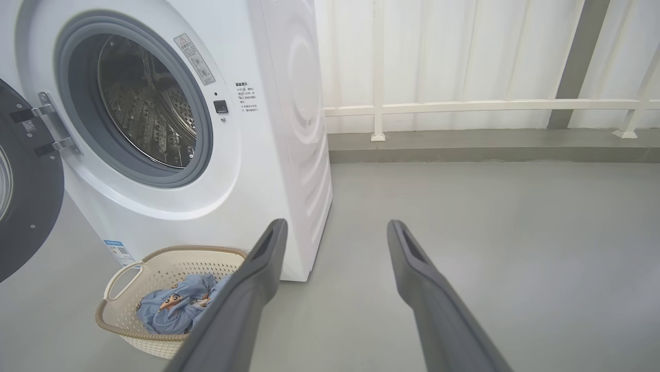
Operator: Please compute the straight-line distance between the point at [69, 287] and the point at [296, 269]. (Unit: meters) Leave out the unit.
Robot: 0.749
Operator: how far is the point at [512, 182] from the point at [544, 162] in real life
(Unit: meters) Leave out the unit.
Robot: 0.280
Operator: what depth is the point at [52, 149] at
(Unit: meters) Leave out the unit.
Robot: 0.524
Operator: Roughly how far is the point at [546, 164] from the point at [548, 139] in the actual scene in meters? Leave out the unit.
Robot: 0.157
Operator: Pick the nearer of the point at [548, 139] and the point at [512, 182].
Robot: point at [512, 182]
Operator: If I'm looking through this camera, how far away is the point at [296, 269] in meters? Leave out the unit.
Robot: 0.645
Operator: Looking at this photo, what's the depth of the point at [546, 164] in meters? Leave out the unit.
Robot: 1.115
